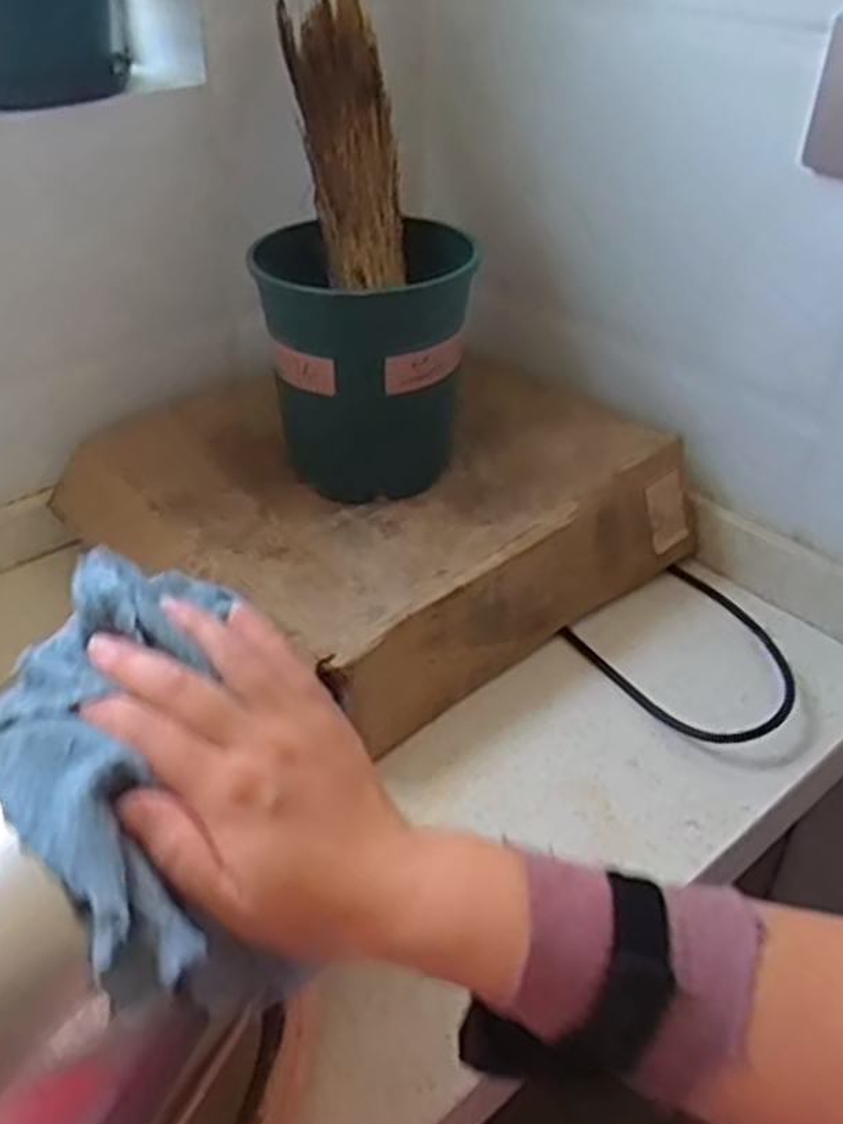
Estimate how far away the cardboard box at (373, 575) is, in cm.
76.0
